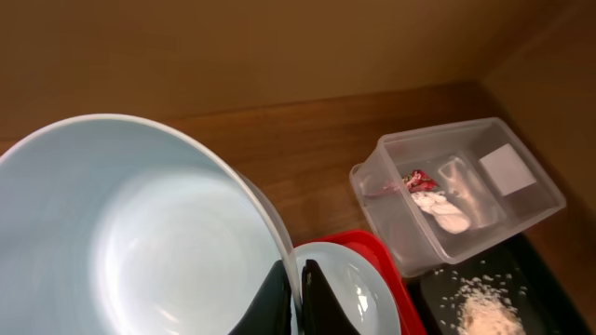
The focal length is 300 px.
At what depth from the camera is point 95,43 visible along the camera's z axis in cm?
29.4

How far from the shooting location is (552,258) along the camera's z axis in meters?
0.558

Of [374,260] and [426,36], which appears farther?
[426,36]

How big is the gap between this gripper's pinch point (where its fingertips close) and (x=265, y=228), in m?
0.038

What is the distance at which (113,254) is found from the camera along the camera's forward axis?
0.134 meters

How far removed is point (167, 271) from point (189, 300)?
1.6cm

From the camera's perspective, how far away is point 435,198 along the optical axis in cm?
49.7

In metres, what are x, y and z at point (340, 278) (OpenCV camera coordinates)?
(0.054, 0.142, 0.388)

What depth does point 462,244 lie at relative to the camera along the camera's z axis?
0.480 m

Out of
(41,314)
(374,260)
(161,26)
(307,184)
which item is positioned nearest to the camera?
(41,314)

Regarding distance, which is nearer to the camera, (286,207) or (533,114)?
(286,207)

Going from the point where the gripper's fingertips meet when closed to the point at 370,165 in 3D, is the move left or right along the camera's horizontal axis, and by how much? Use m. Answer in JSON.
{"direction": "right", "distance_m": 0.102}

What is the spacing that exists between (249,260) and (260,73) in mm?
354

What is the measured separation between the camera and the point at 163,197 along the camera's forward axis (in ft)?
0.441

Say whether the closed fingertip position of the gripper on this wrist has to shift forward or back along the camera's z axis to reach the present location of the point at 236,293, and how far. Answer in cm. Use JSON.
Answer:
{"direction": "forward", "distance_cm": 3.5}

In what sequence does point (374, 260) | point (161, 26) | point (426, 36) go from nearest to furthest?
point (161, 26) → point (374, 260) → point (426, 36)

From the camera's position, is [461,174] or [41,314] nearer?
[41,314]

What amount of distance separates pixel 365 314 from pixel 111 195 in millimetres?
342

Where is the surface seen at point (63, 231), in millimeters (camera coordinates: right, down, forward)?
(-100, 27, 127)

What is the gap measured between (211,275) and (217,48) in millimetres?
307

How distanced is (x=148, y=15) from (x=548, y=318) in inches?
27.44

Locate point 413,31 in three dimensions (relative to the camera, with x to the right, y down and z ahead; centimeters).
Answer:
(19.2, -23.1, 50.4)

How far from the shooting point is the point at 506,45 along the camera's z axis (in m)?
0.704

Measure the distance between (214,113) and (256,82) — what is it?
8.2cm

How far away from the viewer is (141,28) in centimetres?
30.0

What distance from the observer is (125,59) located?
1.058 feet

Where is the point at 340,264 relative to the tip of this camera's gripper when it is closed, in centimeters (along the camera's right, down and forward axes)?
(5.5, 9.1, 29.6)
